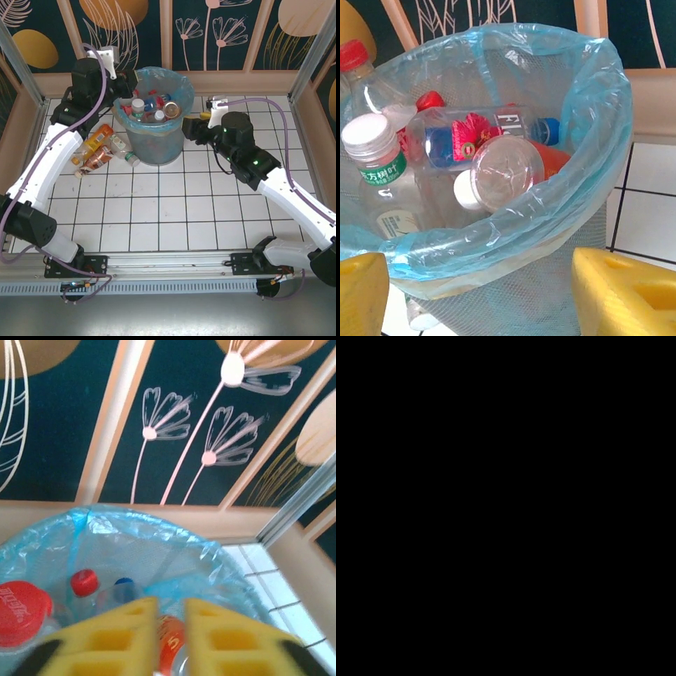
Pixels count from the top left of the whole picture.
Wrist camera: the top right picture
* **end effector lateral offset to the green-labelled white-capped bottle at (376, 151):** Left by 75mm
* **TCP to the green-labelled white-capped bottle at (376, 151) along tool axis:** 158mm
